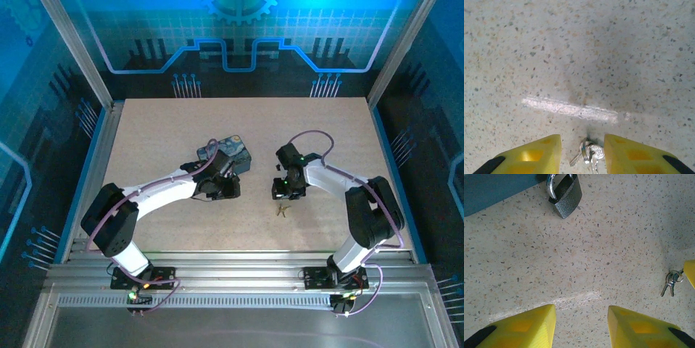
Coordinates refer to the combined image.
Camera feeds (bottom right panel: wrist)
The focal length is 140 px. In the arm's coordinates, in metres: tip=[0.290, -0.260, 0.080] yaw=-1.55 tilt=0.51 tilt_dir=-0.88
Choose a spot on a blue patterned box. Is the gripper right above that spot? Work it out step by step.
Blue patterned box: pixel (492, 188)
Spot straight below the gripper: (556, 282)
Error right in the picture ≈ -0.047 m
Error up in the picture ≈ 0.079 m
Picture right, in the arm's axes = (cos(yaw), sin(yaw)) = (cos(-1.55), sin(-1.55)) = (0.021, -1.000)
Picture up, in the arm's axes = (-sin(yaw), cos(yaw)) = (1.000, 0.021)
Move = error right · picture right + error up · picture up = -0.047 · (0.021, -1.000) + 0.079 · (1.000, 0.021) = (0.078, 0.049) m
Target = tip + move = (0.290, -0.260) + (0.078, 0.049) = (0.368, -0.211) m
Length of the move = √(0.078² + 0.049²) = 0.092 m
Lined up (within 0.02 m)? 0.092 ≥ 0.02, so no
